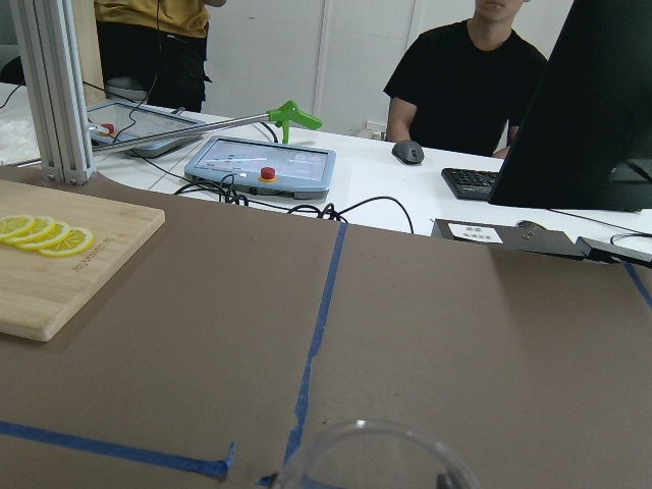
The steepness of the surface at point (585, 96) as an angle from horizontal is 84°.
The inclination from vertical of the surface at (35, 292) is 89°.
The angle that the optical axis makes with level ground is 33°.
